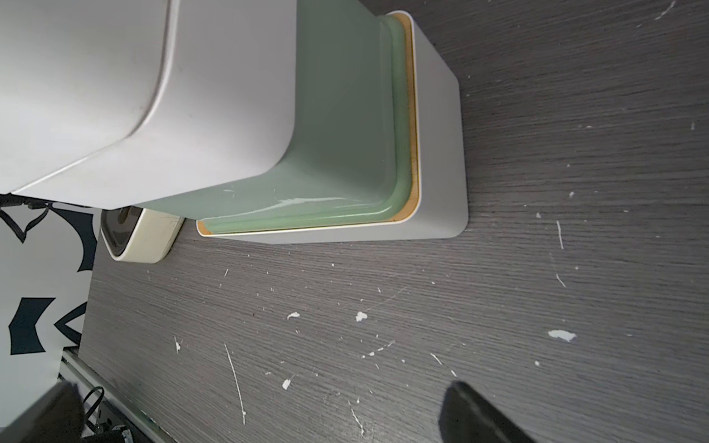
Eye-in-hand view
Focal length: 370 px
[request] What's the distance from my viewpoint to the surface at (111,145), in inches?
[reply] 4.1 inches
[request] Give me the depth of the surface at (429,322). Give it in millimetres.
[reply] 316 millimetres
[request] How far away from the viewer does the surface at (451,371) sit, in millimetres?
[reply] 305 millimetres
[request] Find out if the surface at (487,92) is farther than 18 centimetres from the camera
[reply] yes
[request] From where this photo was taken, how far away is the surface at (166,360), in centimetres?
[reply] 50.2 centimetres
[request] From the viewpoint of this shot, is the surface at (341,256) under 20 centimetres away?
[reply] no
